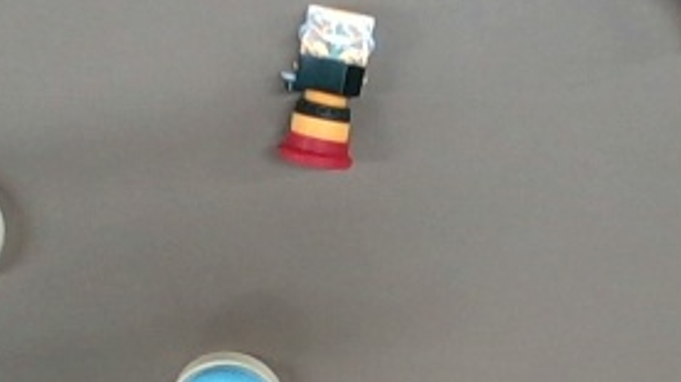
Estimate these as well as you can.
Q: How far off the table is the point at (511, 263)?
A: 0.000 metres
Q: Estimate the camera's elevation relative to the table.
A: 0.492 metres
